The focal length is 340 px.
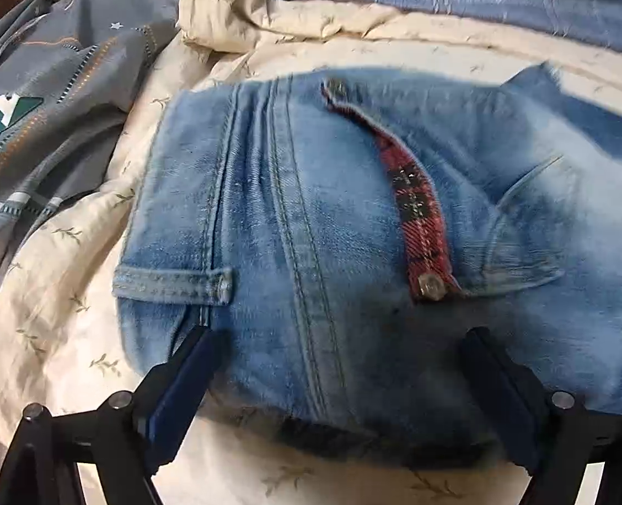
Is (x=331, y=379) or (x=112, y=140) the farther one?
(x=112, y=140)

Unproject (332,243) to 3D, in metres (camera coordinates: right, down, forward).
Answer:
(0.007, -0.003, 0.118)

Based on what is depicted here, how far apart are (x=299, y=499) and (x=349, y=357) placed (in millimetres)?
75

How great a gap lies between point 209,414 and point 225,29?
305 millimetres

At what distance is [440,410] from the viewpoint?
0.332ft

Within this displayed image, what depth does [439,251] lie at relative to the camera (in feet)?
0.38

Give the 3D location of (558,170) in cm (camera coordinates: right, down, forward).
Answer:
(12.4, -4.1, 13.4)

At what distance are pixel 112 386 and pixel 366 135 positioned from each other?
0.589ft

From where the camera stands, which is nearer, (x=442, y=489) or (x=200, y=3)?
(x=442, y=489)

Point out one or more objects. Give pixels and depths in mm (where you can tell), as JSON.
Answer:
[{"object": "grey printed cover", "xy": [7, 136]}, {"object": "cream quilt", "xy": [63, 279], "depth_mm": 164}]

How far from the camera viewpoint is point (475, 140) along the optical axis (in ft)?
0.47

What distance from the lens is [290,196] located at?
0.409 ft

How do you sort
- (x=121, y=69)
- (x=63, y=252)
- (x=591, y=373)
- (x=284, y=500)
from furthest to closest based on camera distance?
(x=121, y=69)
(x=63, y=252)
(x=284, y=500)
(x=591, y=373)

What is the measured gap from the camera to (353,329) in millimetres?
110

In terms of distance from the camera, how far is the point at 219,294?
0.375 feet

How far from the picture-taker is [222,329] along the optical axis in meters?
0.11

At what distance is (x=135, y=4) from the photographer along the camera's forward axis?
28.7 cm

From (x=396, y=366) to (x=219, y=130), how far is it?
12.4 cm
